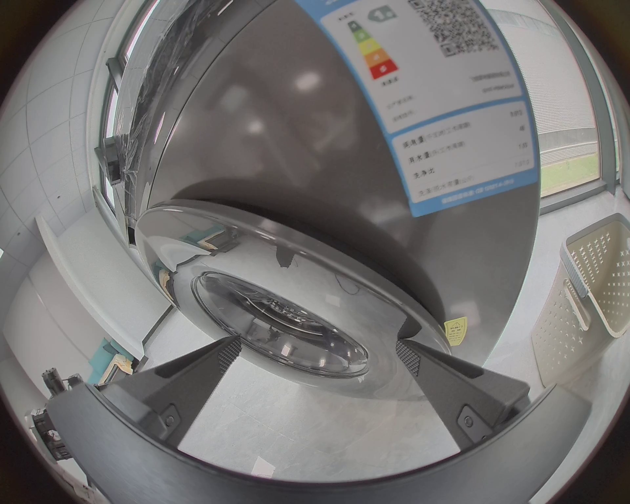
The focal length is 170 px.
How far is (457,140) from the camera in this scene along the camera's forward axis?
4.4cm

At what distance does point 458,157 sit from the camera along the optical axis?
4.7 cm

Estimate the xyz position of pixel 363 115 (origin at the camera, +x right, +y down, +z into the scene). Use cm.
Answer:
(1.8, -5.0, 5.1)

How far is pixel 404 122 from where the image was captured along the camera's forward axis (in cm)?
4.7

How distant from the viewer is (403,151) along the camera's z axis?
0.175ft

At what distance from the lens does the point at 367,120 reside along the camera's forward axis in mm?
52

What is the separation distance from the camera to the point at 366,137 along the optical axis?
57 mm

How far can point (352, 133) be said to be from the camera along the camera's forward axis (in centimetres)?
5.8

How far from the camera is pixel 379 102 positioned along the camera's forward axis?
46 mm

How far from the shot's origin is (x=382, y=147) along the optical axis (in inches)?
2.16

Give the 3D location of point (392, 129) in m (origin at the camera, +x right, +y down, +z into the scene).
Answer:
(0.028, -0.044, 0.050)

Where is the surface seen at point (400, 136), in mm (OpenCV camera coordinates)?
(31, -42, 51)
